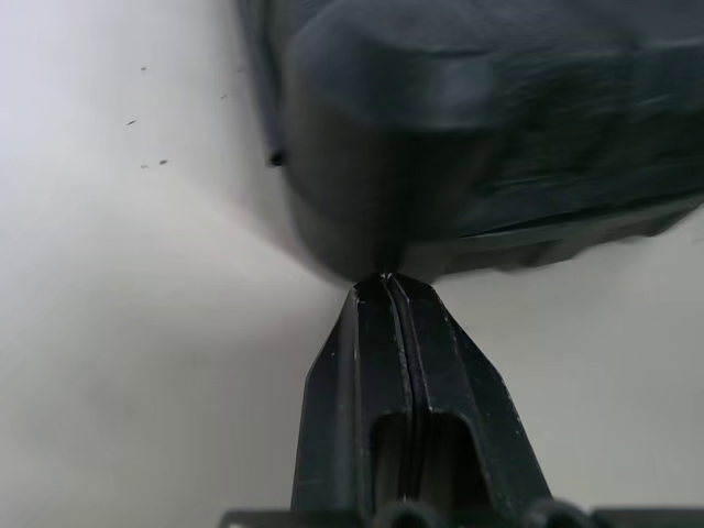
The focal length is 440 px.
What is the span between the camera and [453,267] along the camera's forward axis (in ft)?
0.328

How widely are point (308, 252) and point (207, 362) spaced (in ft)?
0.113

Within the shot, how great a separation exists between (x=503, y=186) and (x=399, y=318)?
0.099 ft

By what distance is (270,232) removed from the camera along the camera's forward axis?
10.8 cm

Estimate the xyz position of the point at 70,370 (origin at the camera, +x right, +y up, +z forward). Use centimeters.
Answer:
(-5.8, -2.1, 8.8)

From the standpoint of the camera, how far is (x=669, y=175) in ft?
0.273

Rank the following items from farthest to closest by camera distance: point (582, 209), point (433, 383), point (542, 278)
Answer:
1. point (542, 278)
2. point (582, 209)
3. point (433, 383)

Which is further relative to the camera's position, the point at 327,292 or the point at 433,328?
the point at 327,292

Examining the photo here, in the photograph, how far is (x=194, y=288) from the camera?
0.099 m

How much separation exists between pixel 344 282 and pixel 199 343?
35 mm

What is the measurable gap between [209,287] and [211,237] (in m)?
0.014

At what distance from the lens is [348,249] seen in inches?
3.59

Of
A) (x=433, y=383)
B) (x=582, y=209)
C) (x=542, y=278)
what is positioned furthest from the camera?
(x=542, y=278)

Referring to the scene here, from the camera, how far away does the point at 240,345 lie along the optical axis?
0.092 meters

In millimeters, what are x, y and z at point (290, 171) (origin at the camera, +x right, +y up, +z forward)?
(-13, 20, 92)

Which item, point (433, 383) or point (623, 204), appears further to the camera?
point (623, 204)

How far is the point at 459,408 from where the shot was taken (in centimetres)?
5.8

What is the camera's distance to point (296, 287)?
101 mm

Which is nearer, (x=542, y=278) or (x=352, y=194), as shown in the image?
(x=352, y=194)

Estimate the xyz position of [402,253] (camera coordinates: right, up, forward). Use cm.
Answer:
(1.0, 0.3, 8.7)

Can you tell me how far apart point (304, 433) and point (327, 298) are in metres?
0.045

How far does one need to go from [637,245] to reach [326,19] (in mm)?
98

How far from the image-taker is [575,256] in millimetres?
108
